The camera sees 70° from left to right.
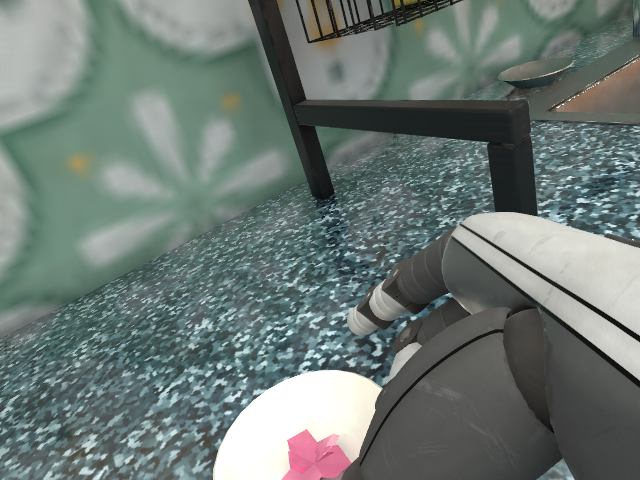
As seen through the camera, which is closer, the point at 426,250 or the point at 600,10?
the point at 426,250

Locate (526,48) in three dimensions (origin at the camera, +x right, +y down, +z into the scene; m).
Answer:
(0.288, -0.267, 0.634)

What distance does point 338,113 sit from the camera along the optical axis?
0.34 metres

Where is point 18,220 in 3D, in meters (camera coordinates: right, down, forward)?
(-0.242, -0.016, 0.365)

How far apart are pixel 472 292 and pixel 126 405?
0.736ft

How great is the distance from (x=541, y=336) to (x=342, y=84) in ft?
1.49

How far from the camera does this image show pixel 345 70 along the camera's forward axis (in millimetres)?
490

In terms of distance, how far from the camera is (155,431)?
0.23 m

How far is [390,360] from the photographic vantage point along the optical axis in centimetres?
22.8

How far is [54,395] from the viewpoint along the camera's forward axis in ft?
0.94

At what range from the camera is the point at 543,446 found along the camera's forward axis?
0.246 ft

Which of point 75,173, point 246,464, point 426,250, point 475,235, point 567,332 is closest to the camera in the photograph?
point 567,332

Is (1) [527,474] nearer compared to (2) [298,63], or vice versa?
(1) [527,474]

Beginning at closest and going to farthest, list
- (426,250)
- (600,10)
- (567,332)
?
(567,332) < (426,250) < (600,10)

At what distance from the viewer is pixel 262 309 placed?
302 mm

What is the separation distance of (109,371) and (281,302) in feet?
0.39

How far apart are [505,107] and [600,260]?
167mm

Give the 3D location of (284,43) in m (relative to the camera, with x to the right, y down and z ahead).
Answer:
(-0.029, -0.161, 0.373)

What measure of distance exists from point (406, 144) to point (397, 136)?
0.04 m

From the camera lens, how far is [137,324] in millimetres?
333

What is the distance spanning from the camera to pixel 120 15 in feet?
1.20

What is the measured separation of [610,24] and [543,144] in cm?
47.8

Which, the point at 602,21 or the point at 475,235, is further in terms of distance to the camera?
the point at 602,21
